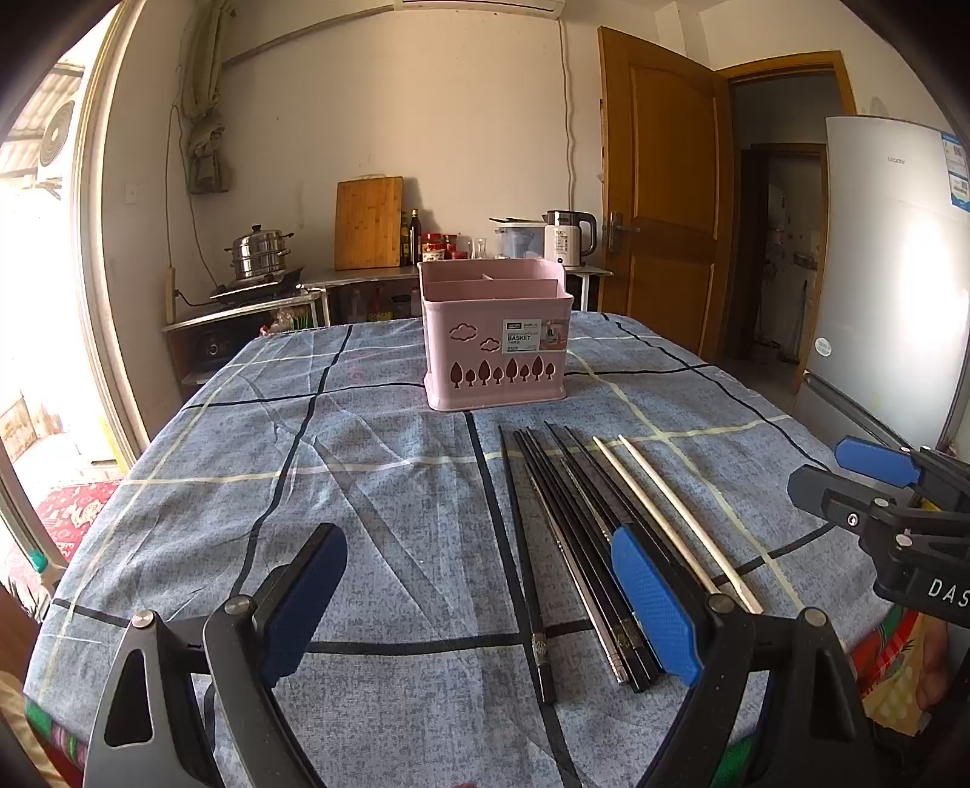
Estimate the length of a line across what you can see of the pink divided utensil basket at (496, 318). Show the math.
Actual size: about 14.3 cm
Edges: (425, 336), (568, 330)
Size in pixels = sqrt((568 - 425)^2 + (336 - 330)^2) = 143 px
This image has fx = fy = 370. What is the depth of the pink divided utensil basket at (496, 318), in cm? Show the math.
Distance from the camera = focal length * actual size / size in pixels = 370 * 14.3 / 143 = 37.0 cm
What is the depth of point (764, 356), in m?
2.770
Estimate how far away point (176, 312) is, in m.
1.146
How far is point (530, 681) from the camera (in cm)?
14.3
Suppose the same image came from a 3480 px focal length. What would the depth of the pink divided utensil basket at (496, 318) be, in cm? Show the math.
Distance from the camera = focal length * actual size / size in pixels = 3480 * 14.3 / 143 = 348.0 cm
